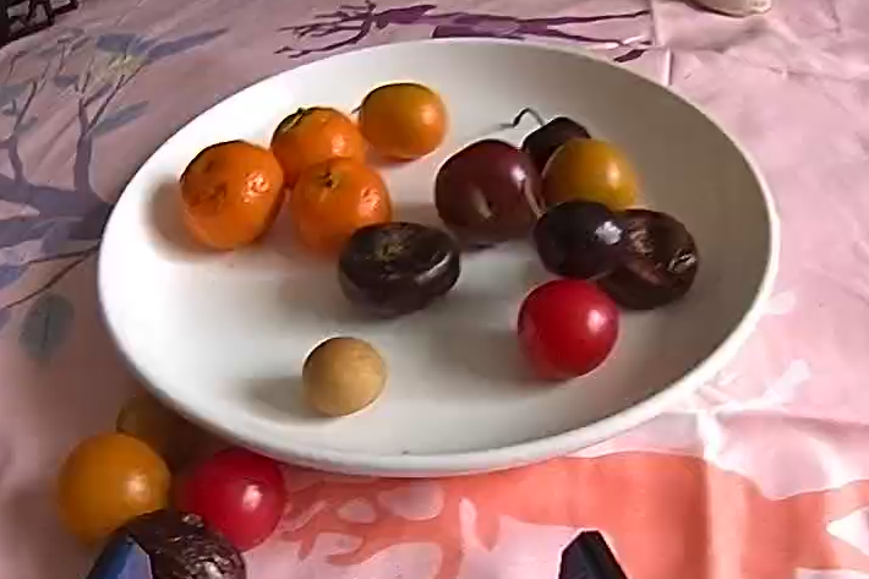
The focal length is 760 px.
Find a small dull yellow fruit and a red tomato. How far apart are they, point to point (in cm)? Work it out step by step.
Small dull yellow fruit: at (346, 370), depth: about 22.4 cm
Red tomato: at (564, 315), depth: about 21.9 cm
Difference in the image plane: about 6.7 cm
Depth difference = 22.4 - 21.9 = 0.5 cm
Distance = sqrt(difference in the image plane^2 + depth difference^2) = sqrt(6.7^2 + 0.5^2) = 6.7 cm
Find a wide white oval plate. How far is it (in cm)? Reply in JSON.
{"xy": [218, 332], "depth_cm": 27.1}
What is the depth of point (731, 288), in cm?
22.6
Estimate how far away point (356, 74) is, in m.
0.35
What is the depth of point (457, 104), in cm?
34.9
